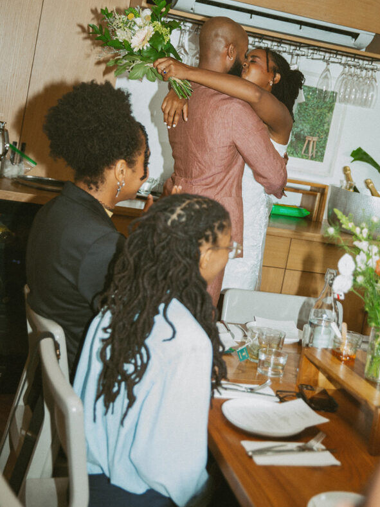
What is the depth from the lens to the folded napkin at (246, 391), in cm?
133.1
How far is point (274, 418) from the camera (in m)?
1.238
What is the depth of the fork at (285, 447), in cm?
111.7
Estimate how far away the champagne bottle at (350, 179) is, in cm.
353.1
